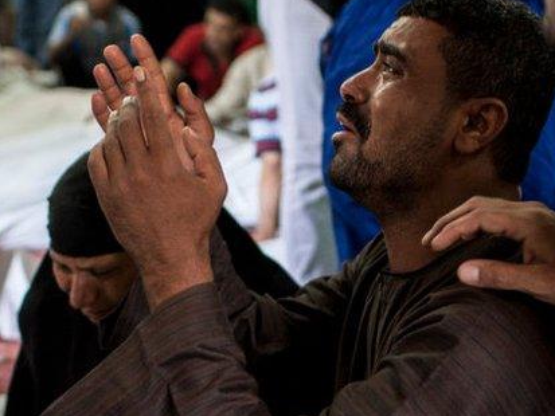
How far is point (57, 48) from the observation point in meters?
6.80

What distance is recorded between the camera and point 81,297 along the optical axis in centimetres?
211

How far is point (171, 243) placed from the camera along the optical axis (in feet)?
3.91

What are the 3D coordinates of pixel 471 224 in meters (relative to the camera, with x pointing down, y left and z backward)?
(0.02, -0.18, -1.25)

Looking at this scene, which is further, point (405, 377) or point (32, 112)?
point (32, 112)

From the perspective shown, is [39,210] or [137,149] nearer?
[137,149]

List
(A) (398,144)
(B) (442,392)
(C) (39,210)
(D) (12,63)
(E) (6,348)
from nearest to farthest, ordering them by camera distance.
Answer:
(B) (442,392) < (A) (398,144) < (E) (6,348) < (C) (39,210) < (D) (12,63)

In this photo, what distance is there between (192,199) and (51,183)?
11.1ft

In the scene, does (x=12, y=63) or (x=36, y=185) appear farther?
(x=12, y=63)

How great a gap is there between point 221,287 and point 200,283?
0.43 m

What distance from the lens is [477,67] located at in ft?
4.89

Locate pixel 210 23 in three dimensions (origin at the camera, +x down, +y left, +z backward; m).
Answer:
(-0.79, 0.29, -5.89)

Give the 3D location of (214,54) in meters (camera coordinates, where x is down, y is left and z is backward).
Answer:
(-0.66, 0.27, -5.86)

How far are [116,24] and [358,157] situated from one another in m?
5.22

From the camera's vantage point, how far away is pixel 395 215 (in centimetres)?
148

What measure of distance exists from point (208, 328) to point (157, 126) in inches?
7.1

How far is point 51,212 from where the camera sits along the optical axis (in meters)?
2.16

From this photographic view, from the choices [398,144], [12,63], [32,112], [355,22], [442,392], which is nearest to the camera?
[442,392]

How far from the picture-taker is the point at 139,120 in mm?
1196

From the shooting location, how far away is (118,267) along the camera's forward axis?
211cm

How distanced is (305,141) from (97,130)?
2.16 meters

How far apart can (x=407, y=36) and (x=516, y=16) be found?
0.13 meters

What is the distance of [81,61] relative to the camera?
6683 millimetres
